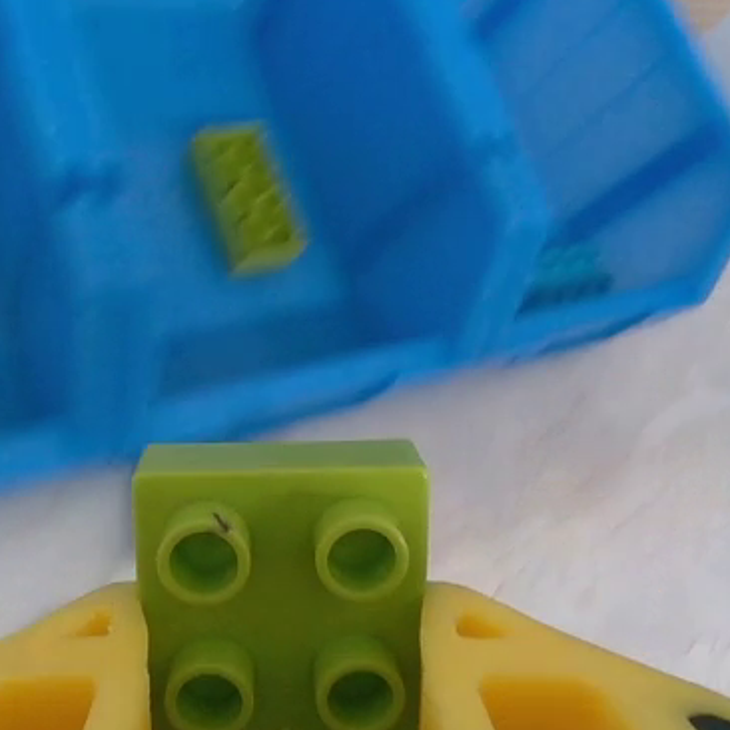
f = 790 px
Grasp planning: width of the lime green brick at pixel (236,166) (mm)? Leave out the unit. 34
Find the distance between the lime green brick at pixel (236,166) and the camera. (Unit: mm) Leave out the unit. 348
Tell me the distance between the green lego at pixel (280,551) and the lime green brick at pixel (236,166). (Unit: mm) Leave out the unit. 284
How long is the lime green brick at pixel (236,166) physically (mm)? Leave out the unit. 68
